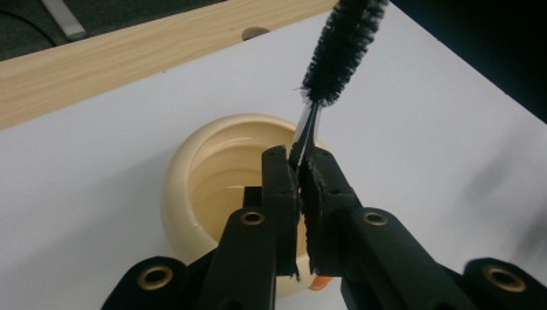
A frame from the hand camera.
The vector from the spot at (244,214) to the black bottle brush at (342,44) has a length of 2.1 inches.
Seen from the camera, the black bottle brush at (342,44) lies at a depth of 3.3 inches.
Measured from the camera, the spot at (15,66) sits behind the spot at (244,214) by 8.3 inches.
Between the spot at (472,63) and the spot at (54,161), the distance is 24.1 inches.
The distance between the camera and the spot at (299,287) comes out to 5.2 inches.
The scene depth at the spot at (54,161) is 9.0 inches.
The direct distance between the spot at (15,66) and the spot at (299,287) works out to 13.3 inches.
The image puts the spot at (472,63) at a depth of 20.3 inches.
